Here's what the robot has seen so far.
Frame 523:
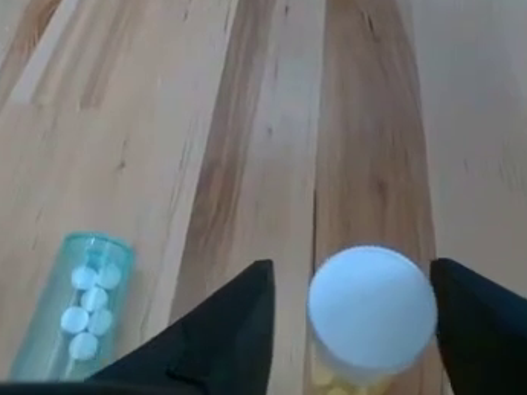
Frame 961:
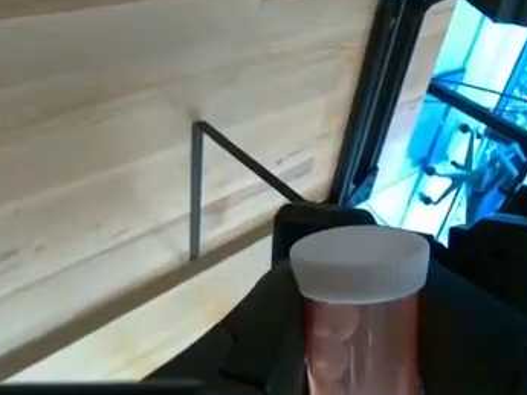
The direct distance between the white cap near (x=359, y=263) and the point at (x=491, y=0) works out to 17.6 inches.
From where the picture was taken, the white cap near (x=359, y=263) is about 3.4 inches away.
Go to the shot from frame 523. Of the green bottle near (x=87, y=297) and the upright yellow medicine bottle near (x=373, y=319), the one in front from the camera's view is the upright yellow medicine bottle.
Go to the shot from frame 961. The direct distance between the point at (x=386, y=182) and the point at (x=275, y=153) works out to 12.5 inches.
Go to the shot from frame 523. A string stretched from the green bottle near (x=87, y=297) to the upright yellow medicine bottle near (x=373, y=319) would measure 4.1 inches.
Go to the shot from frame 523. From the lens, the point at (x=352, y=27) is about 9.4 inches away.
